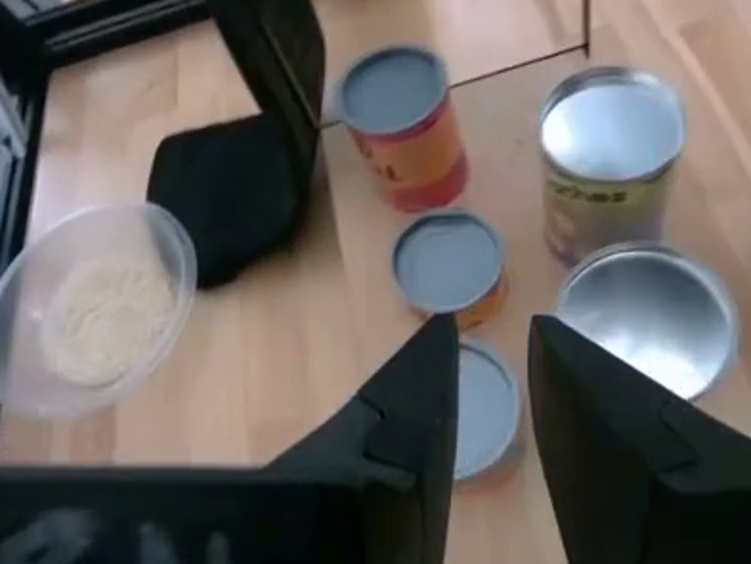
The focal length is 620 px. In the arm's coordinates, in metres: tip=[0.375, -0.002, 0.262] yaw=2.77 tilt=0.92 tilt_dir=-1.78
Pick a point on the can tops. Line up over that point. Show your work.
Can tops: at (646, 320)
Where the gripper would land: (558, 526)
Offset right in the picture ≈ 0.047 m
Offset up in the picture ≈ 0.059 m
Picture right, in the arm's axes = (cos(yaw), sin(yaw)) = (cos(2.77), sin(2.77)) = (-0.932, 0.363)
Picture up, in the arm's axes = (-sin(yaw), cos(yaw)) = (-0.363, -0.932)
Move = offset right * picture right + offset up * picture up = 0.047 * (-0.932, 0.363) + 0.059 * (-0.363, -0.932) = (-0.065, -0.038) m
Goal = tip + move = (0.375, -0.002) + (-0.065, -0.038) = (0.310, -0.040) m
Distance to move = sqrt((-0.065)^2 + (-0.038)^2) = 0.075 m
Lined up before the move (within 0.02 m)? 0.075 >= 0.02, so no
